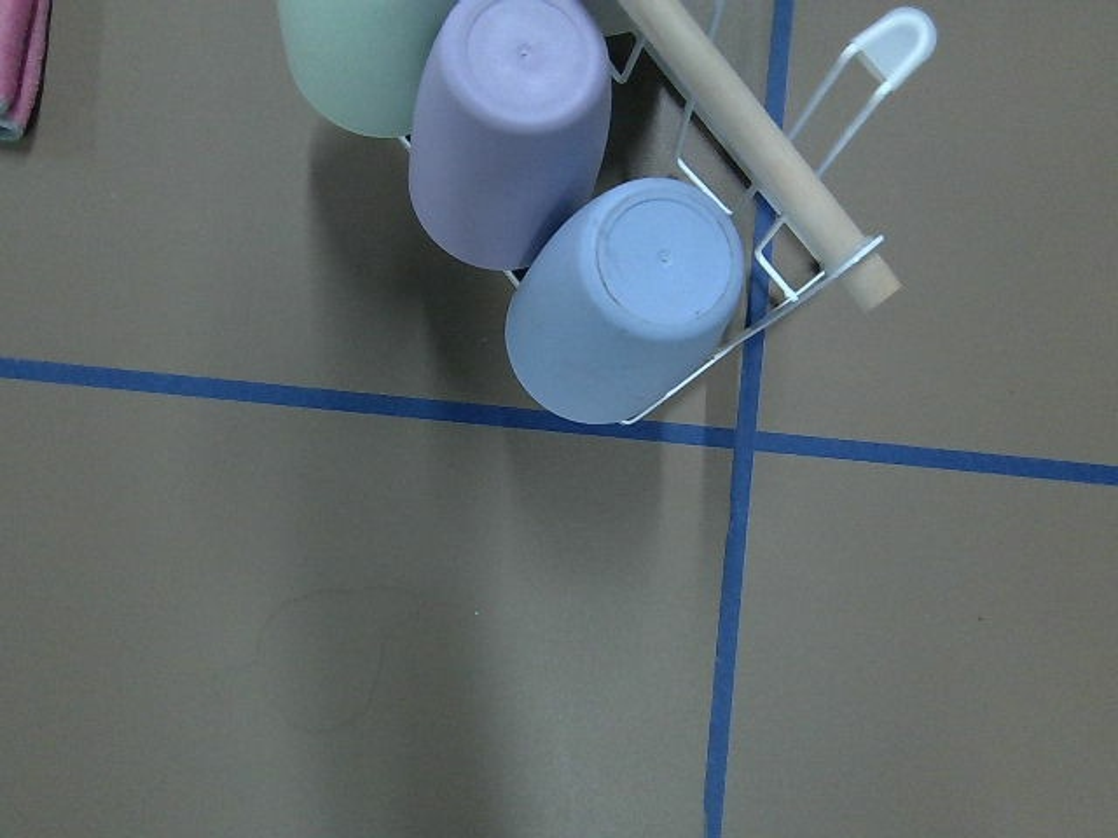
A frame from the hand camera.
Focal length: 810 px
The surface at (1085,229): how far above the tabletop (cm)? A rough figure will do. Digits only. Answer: 0
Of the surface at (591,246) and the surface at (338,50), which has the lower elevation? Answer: surface at (338,50)
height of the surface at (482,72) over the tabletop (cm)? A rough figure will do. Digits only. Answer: 16
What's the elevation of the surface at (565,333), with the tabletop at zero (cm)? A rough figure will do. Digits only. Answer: 13
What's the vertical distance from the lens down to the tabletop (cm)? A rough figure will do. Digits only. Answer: 40
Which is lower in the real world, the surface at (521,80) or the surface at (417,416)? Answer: surface at (417,416)
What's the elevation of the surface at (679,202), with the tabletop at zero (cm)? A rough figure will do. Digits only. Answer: 16
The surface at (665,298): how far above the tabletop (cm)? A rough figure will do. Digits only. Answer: 16
